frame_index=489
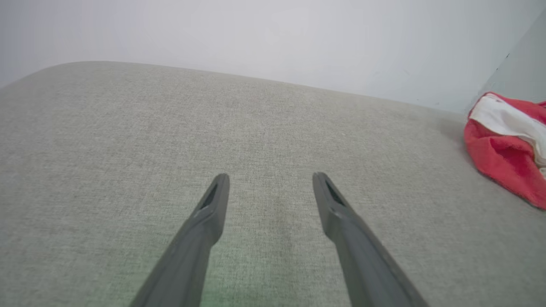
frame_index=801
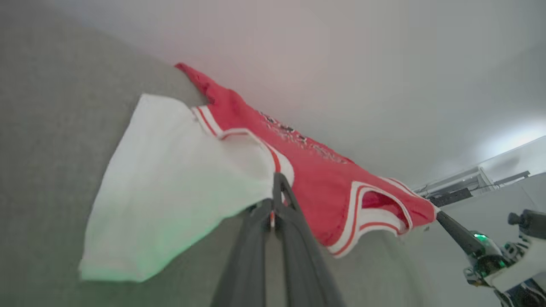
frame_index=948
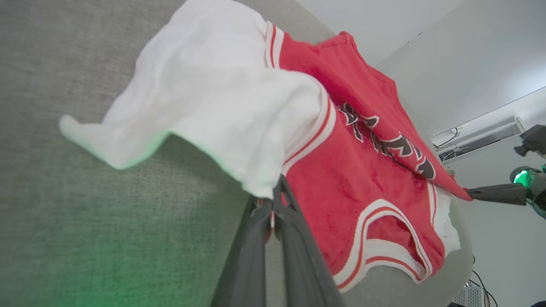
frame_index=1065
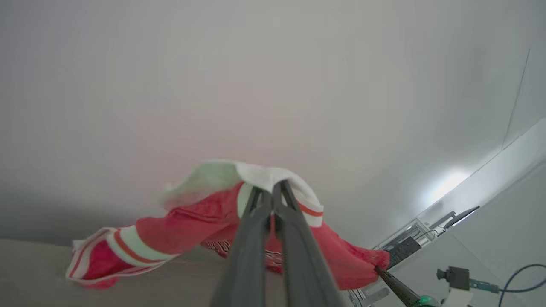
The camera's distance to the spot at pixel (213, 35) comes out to 10 inches.
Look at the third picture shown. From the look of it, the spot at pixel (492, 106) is 44 inches from the camera.
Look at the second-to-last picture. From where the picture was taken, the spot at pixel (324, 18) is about 22 inches away.
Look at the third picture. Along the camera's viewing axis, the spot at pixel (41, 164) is 3 inches out.
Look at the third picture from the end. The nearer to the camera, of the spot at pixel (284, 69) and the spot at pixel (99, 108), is the spot at pixel (99, 108).
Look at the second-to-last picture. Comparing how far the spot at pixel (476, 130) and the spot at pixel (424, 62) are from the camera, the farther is the spot at pixel (476, 130).
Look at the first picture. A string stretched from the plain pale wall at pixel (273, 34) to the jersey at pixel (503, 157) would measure 18 inches.
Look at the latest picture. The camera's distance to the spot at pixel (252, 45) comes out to 11 inches.
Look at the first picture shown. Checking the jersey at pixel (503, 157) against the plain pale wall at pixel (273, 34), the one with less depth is the jersey.
